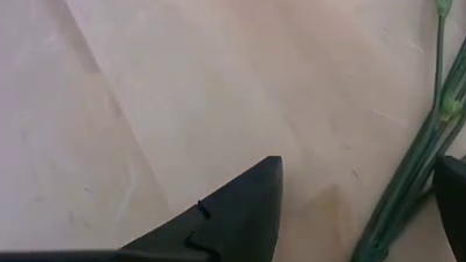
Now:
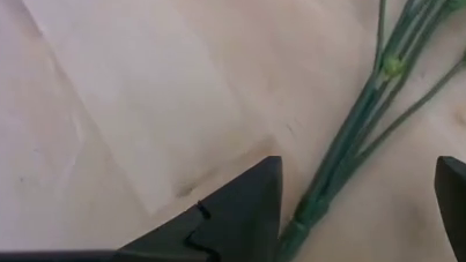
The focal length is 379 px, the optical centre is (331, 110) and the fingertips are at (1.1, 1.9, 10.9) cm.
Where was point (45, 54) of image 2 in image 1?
[102, 90]
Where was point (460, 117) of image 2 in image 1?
out of view
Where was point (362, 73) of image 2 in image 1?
[423, 114]
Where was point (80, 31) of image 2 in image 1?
[137, 67]
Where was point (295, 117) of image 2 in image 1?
[361, 164]
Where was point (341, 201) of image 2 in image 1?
[404, 248]
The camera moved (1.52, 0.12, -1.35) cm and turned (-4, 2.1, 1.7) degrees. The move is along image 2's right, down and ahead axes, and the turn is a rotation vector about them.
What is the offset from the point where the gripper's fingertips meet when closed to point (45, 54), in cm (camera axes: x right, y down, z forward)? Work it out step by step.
Match in image 1: (102, 90)
Lens distortion: too large to triangulate
Estimated depth ≈ 12.9 cm
Right of the camera ≈ -9.9 cm
Down from the camera ≈ -1.9 cm
Offset = (right, down, depth) - fingertips = (-9.9, -1.9, 12.9) - (1.1, 1.9, 10.9) = (-11.0, -3.8, 2.0) cm
Is that point where the fingertips would close? no
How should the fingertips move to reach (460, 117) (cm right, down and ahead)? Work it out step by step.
Match in image 1: out of view, so can't triangulate
Estimated depth ≈ 12.5 cm
Right of the camera = (x - centre x) · depth / focal length = (460 - 331) · 12.5 / 379 = 4.3 cm
Down from the camera = (y - centre y) · depth / focal length = (117 - 110) · 12.5 / 379 = 0.2 cm
Offset = (right, down, depth) - fingertips = (4.3, 0.2, 12.5) - (1.1, 1.9, 10.9) = (3.2, -1.7, 1.6) cm
Is that point where the fingertips would close? no
